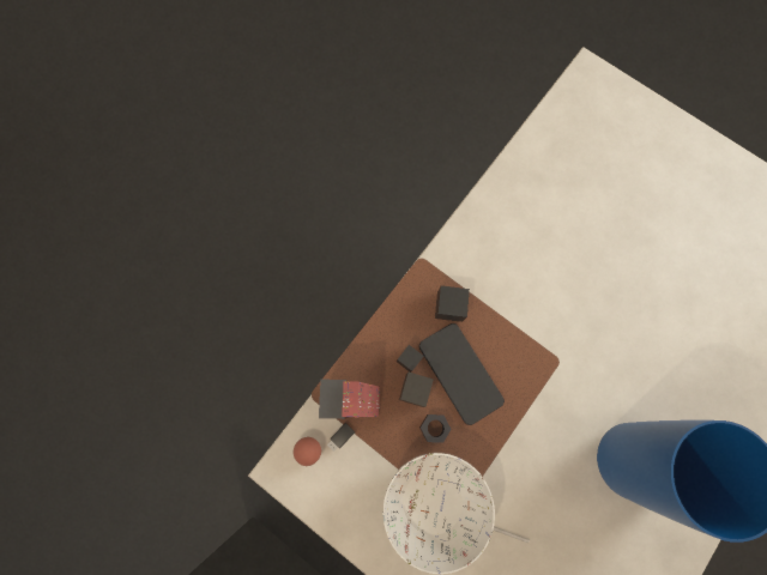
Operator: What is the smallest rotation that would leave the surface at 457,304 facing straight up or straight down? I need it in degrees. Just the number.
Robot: 0
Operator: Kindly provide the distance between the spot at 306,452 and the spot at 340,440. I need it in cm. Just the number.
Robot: 5.6
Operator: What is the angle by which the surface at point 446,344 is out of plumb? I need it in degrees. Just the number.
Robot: 90
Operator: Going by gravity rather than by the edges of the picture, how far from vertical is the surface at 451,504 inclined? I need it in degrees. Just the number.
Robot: 90
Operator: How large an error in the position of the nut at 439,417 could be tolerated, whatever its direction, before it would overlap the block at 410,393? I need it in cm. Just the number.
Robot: 1.3
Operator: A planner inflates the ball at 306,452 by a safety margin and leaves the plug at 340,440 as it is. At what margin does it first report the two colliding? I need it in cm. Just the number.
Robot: 1.1
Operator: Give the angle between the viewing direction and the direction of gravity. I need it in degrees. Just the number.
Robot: 14
